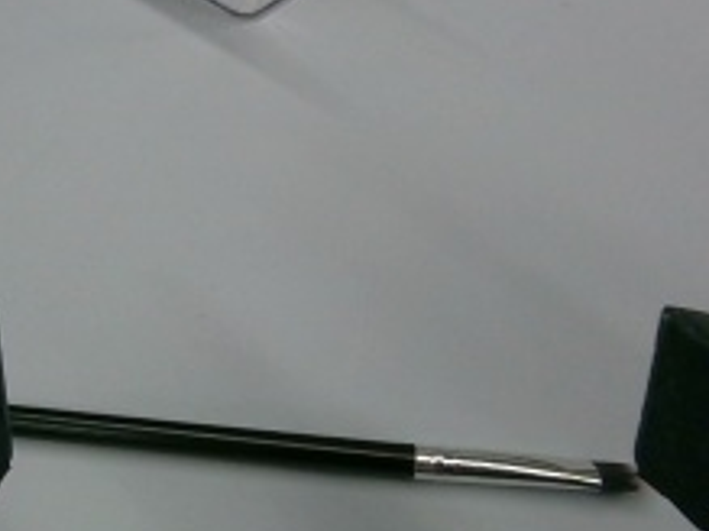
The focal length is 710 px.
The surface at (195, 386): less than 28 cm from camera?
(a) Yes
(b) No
(a)

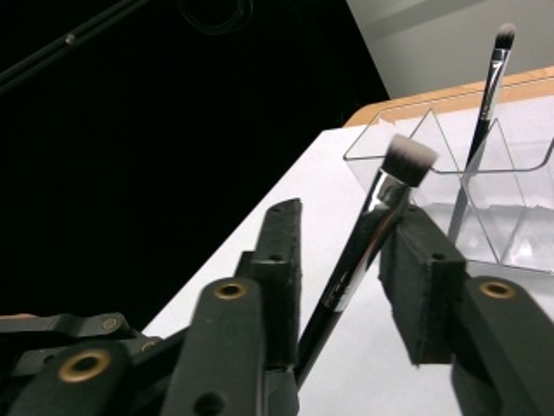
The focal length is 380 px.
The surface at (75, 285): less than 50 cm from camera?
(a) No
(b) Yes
(a)

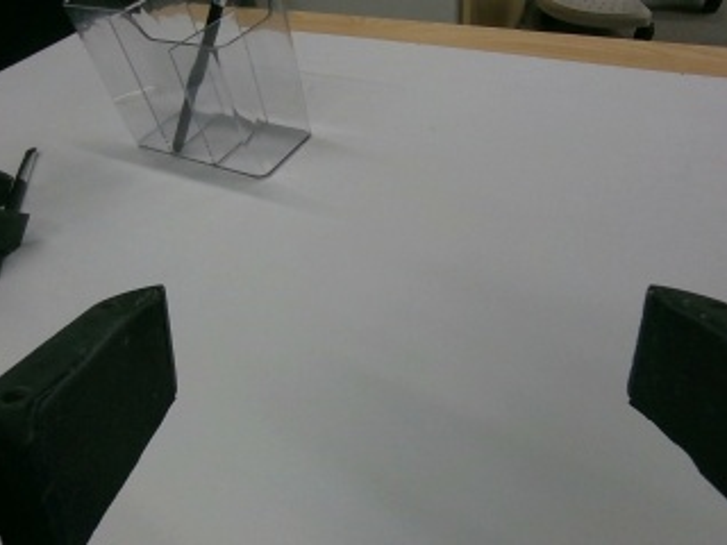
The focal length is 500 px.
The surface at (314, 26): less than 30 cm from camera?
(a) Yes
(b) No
(b)

